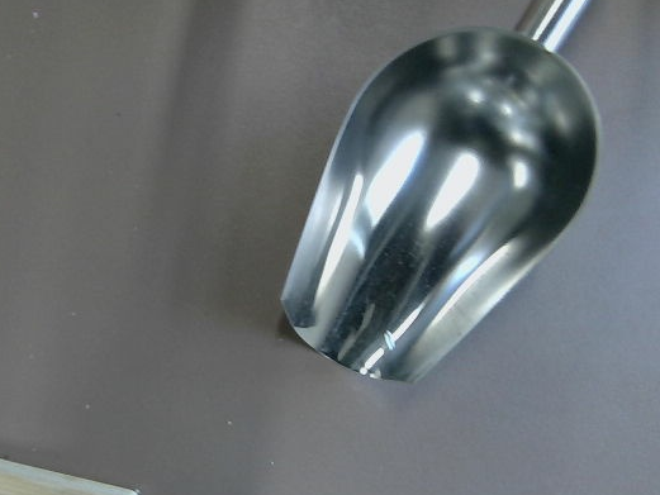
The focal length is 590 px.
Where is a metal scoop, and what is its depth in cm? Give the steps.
Pixel: (459, 172)
Endpoints: (347, 115), (565, 224)
Apparent size = √((565 − 347)² + (224 − 115)²) = 244 px
Physical size ≈ 9.5 cm
Distance = focal length × physical size / apparent size = 590 × 9.5 / 244 = 23.0 cm
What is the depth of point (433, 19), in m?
0.270
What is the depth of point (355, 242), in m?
0.247
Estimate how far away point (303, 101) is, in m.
0.273
